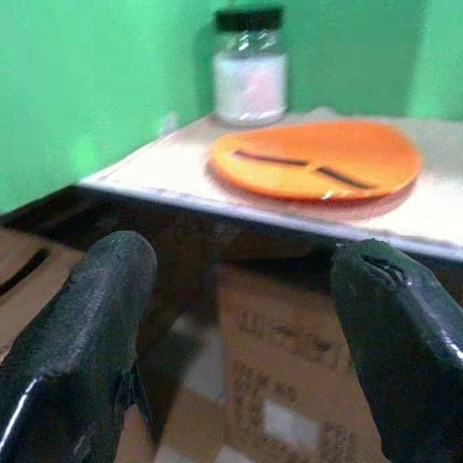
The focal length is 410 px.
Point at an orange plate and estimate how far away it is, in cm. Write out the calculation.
Pixel: (335, 160)
Edge pixels: (211, 160), (421, 160)
Size in the image = 421 - 211 = 210 px
Actual size ≈ 22.4 cm
Depth = focal length × actual size / size in the image = 410 × 22.4 / 210 = 43.7 cm
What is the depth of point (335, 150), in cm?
49.4
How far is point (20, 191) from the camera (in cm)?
44.3
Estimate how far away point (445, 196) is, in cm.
39.4
